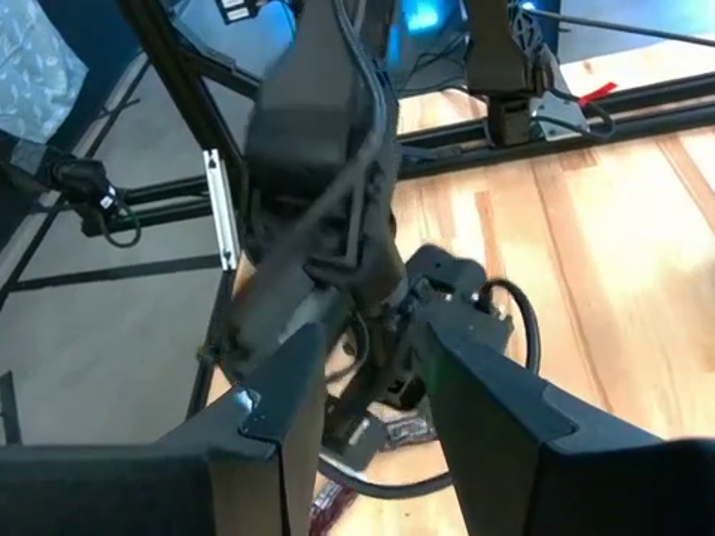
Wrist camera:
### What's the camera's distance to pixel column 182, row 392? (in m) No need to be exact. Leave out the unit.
1.5

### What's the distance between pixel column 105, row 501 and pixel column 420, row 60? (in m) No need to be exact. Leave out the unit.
2.3

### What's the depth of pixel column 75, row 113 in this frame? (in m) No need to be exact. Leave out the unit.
2.6

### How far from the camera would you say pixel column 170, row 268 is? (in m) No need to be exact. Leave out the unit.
1.9

